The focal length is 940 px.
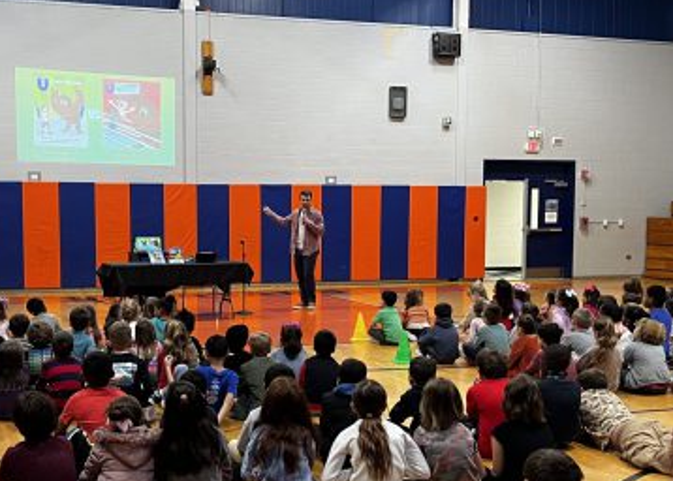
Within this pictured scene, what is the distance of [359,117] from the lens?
62.5 ft

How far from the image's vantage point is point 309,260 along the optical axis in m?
14.5

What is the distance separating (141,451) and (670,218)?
1878cm

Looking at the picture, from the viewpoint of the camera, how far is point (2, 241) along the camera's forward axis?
640 inches

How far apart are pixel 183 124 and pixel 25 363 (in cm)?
1089

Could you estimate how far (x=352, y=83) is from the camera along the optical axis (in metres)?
18.9

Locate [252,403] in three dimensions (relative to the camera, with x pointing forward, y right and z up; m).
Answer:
(6.84, -0.62, -1.20)

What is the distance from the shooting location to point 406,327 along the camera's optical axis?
37.2 feet

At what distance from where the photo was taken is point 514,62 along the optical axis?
66.8 feet

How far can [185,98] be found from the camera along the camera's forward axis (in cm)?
1754

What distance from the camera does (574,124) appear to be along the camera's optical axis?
21097 millimetres

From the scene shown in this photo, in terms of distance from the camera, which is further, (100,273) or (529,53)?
(529,53)

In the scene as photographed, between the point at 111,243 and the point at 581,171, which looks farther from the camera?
the point at 581,171

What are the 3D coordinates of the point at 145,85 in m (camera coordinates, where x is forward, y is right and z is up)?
(17.17, -3.51, 2.85)

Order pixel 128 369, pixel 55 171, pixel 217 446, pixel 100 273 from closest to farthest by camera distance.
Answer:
pixel 217 446 < pixel 128 369 < pixel 100 273 < pixel 55 171

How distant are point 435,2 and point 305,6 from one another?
9.33 ft

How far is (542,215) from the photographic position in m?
21.1

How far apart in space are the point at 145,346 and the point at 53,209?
1002 centimetres

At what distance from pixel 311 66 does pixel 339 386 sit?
1338 centimetres

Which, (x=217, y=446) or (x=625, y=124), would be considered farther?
(x=625, y=124)

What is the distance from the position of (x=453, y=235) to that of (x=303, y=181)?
3.54 meters

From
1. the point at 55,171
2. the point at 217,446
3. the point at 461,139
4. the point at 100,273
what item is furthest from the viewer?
the point at 461,139

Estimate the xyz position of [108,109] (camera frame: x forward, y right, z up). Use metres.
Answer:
(16.95, -4.17, 2.38)
